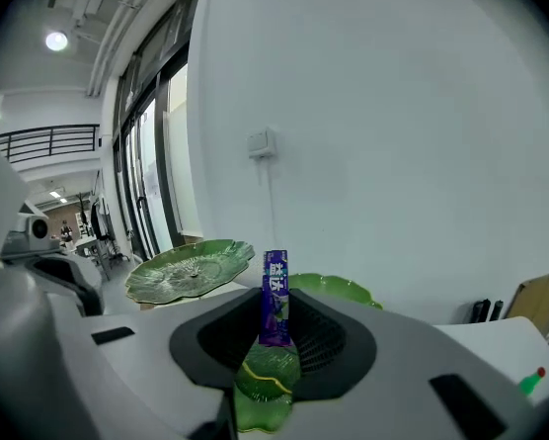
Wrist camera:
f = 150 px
1. For the log: distance between the upright purple packet at pixel (277, 298) and the dish at pixel (190, 268)?
[a] 0.090 m [b] 0.050 m [c] 0.160 m [d] 0.284 m
[c] 0.160 m
2. Find the distance between the dish at pixel (190, 268) and the camera.
[a] 0.493 m [b] 0.199 m [c] 0.313 m
[b] 0.199 m
3. Please estimate how far the point at (361, 212) lies from the point at (160, 191).
[a] 0.907 m [b] 3.070 m [c] 1.669 m
[c] 1.669 m
